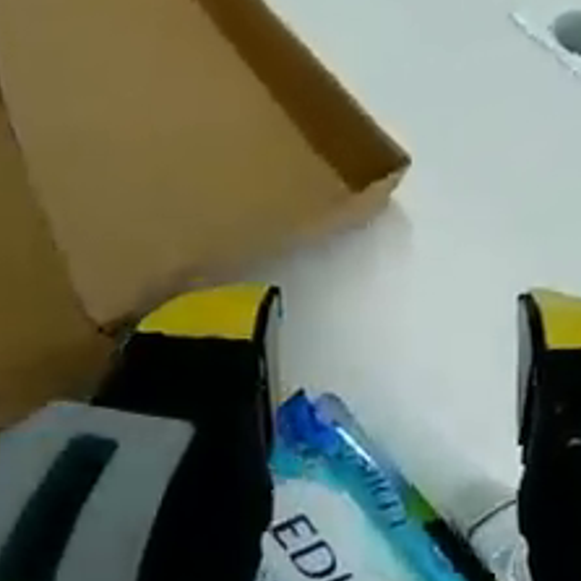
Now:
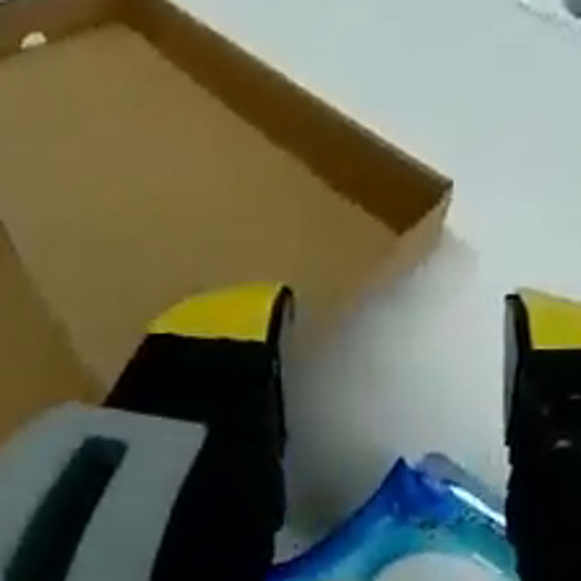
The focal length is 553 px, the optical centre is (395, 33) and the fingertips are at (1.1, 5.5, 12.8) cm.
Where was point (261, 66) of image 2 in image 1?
[272, 13]
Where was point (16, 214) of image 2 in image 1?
[19, 101]
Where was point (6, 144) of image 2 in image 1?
[22, 28]
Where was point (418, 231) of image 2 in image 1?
[367, 194]
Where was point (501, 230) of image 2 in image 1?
[445, 211]
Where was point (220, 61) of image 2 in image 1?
out of view
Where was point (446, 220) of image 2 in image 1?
[395, 191]
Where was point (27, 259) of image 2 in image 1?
[25, 146]
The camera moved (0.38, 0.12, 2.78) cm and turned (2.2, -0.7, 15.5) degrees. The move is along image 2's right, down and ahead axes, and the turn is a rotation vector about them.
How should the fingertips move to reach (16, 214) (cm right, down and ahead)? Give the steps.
In image 1: (19, 101)
Lens distortion: too large to triangulate
Depth by eye ≈ 19.8 cm
Right of the camera ≈ -17.2 cm
Down from the camera ≈ 8.2 cm
From the fingertips = (right, down, depth) − fingertips = (-17.2, 8.2, 19.8) − (1.1, 5.5, 12.8) = (-18.3, 2.7, 7.0) cm
If I closed now, would that point be between the fingertips? no
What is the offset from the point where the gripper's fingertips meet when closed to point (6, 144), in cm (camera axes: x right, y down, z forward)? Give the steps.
In image 1: (22, 28)
Lens distortion: too large to triangulate
Depth by eye ≈ 23.5 cm
Right of the camera ≈ -20.5 cm
Down from the camera ≈ 5.9 cm
From the fingertips = (right, down, depth) − fingertips = (-20.5, 5.9, 23.5) − (1.1, 5.5, 12.8) = (-21.6, 0.4, 10.7) cm
If I closed now, would that point be between the fingertips? no
